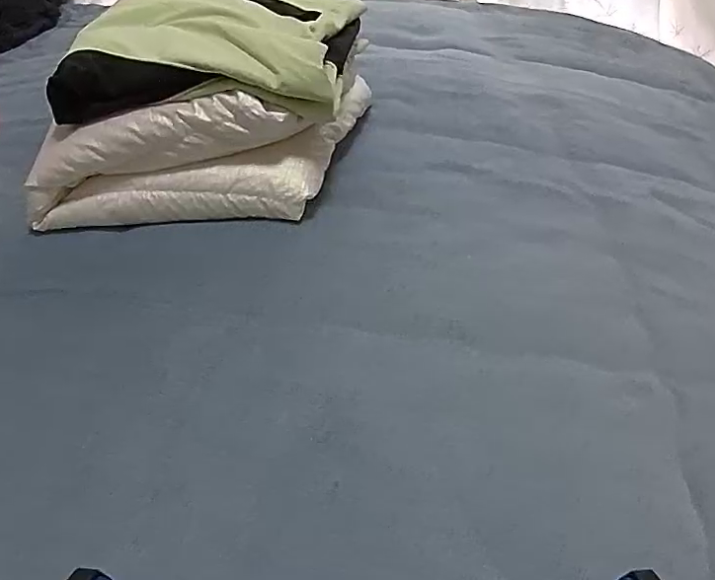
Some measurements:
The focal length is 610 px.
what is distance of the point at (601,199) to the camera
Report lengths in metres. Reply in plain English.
I'd estimate 0.611 m.
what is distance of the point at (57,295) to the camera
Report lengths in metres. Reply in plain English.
I'd estimate 0.463 m.
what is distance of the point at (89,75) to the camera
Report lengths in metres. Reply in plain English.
I'd estimate 0.482 m.
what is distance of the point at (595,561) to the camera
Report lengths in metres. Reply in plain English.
I'd estimate 0.293 m.
